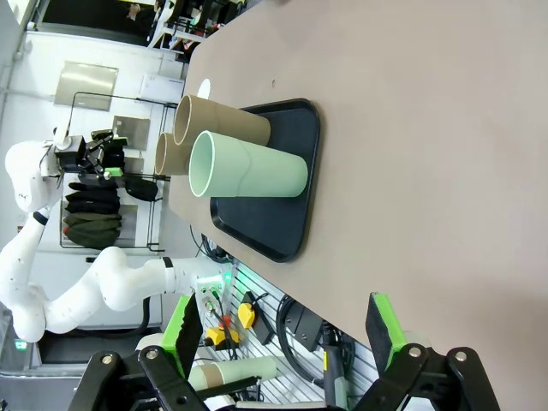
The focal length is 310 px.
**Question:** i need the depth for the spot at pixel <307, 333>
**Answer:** approx. 644 millimeters

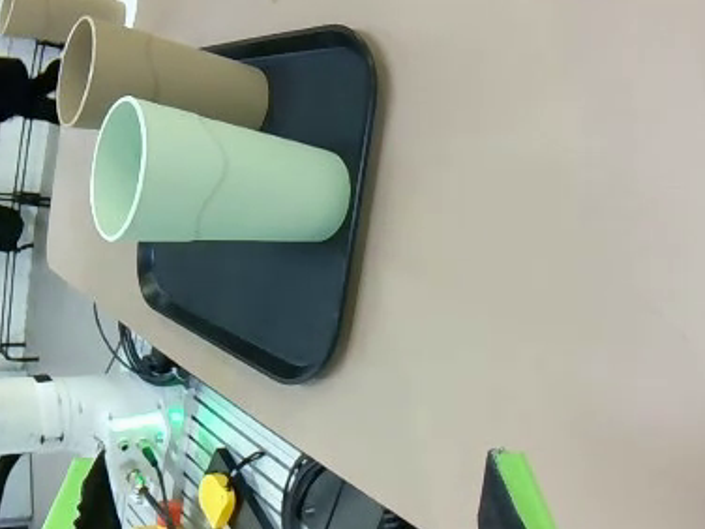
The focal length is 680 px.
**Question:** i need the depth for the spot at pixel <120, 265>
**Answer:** approx. 777 millimeters

